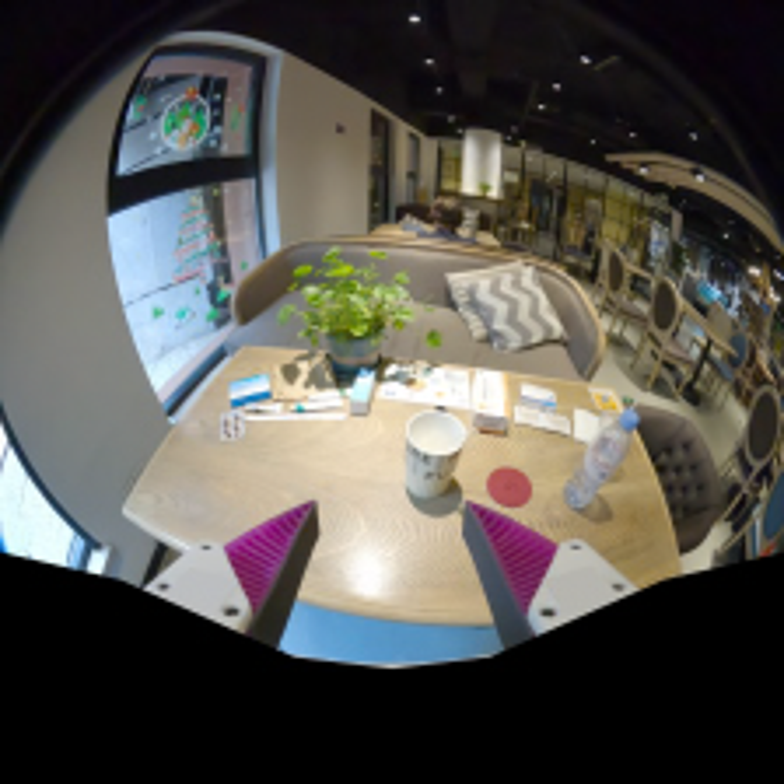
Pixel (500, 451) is 0 millimeters above the table.
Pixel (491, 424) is 28 millimeters above the table.
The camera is 456 millimeters above the table.
